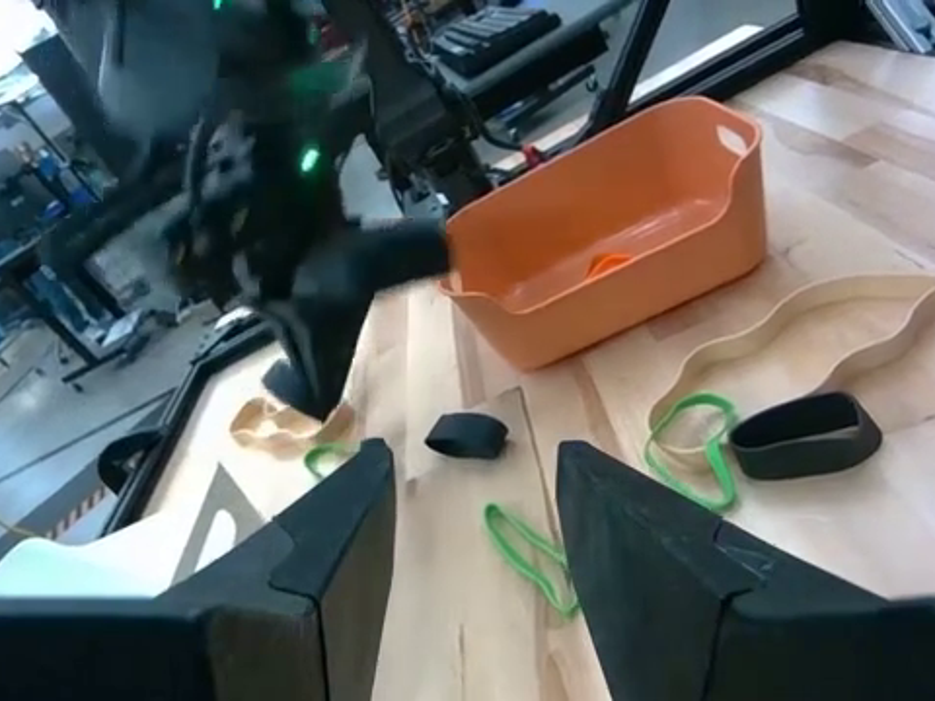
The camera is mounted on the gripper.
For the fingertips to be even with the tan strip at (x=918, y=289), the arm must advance 0.198m.
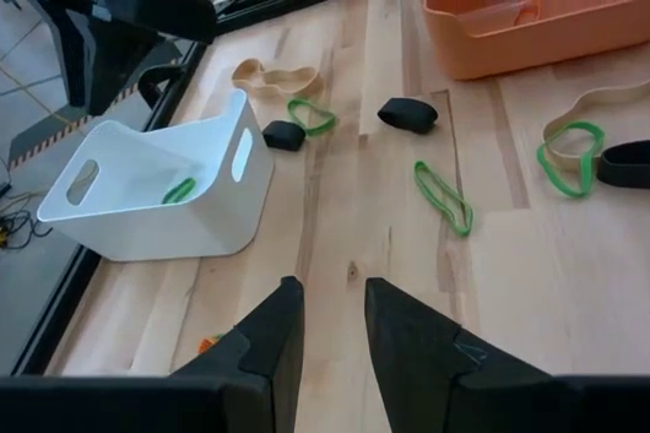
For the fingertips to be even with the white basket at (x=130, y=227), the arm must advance 0.215m.
